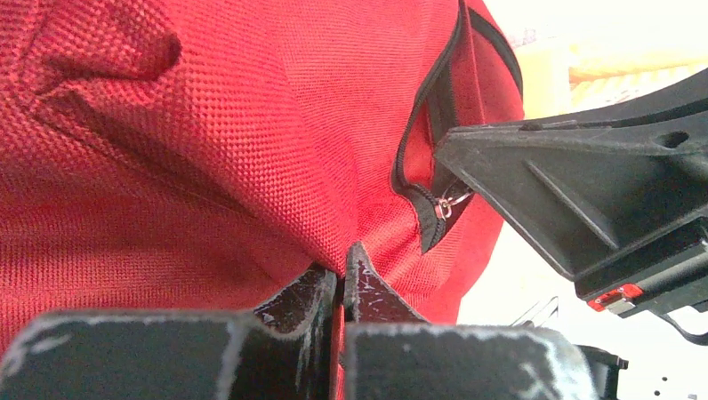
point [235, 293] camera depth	4.9 in
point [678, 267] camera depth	5.1 in
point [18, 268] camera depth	3.8 in
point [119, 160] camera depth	3.5 in
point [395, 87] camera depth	6.3 in
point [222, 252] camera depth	4.6 in
